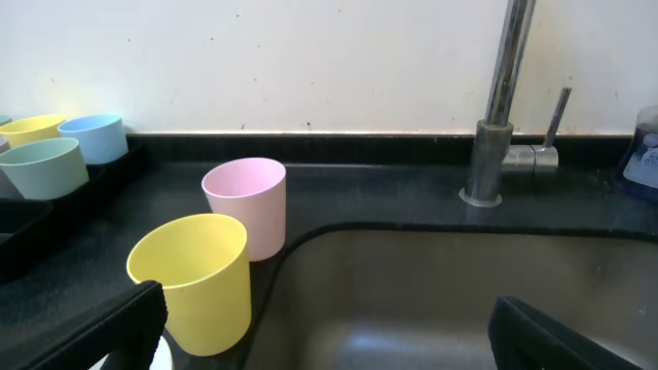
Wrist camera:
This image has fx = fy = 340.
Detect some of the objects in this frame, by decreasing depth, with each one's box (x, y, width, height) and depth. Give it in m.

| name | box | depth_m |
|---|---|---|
| blue cup | [59, 114, 68, 50] | 0.445 |
| yellow cup | [0, 114, 66, 34] | 0.433 |
| dish soap bottle | [612, 106, 46, 95] | 0.406 |
| metal sink | [246, 231, 412, 139] | 0.386 |
| metal faucet | [460, 0, 111, 207] | 0.364 |
| green cup | [0, 138, 89, 61] | 0.359 |
| pink cup | [202, 158, 84, 103] | 0.343 |
| black tray | [0, 146, 148, 137] | 0.329 |
| yellow cup | [126, 214, 125, 142] | 0.264 |

